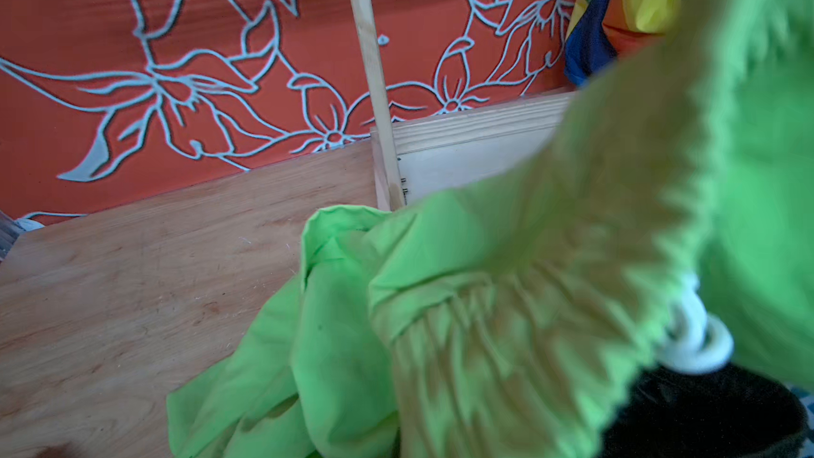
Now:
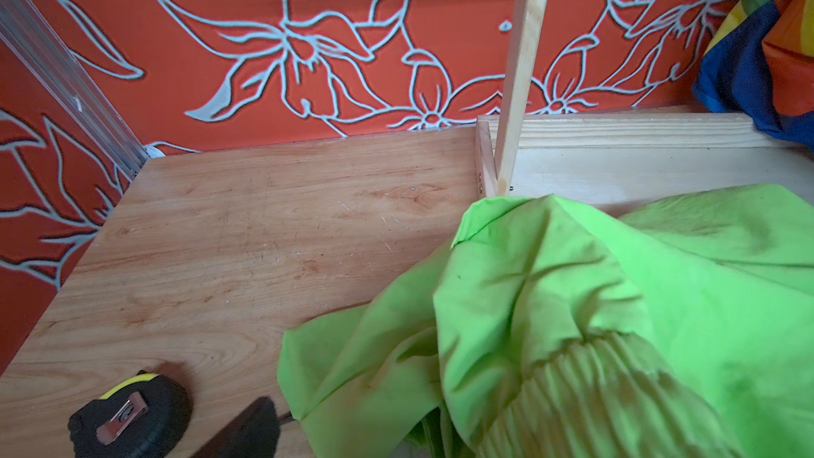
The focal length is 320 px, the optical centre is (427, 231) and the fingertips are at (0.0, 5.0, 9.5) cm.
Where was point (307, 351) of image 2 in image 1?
[192, 408]
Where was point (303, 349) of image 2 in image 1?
[186, 408]
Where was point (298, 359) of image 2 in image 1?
[180, 419]
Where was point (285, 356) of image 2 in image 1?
[171, 417]
